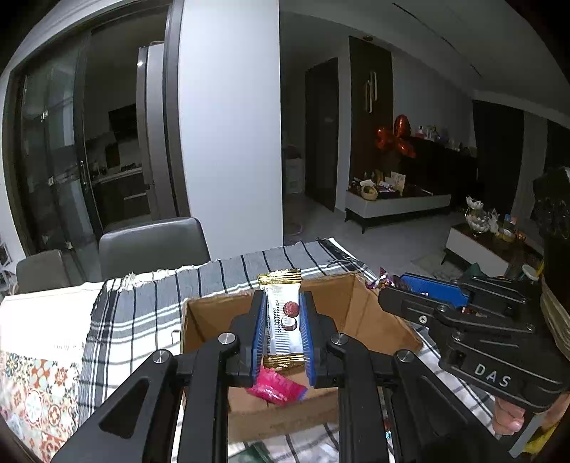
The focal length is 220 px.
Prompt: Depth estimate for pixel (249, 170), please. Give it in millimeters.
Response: 1262 mm

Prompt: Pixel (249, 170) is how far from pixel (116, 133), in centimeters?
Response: 289.0 cm

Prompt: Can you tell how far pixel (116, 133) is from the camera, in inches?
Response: 92.1 in

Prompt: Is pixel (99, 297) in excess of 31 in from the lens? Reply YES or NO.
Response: NO

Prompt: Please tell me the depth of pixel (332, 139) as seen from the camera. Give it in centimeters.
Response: 256.2 cm

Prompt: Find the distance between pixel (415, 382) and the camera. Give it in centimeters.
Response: 5.1 cm

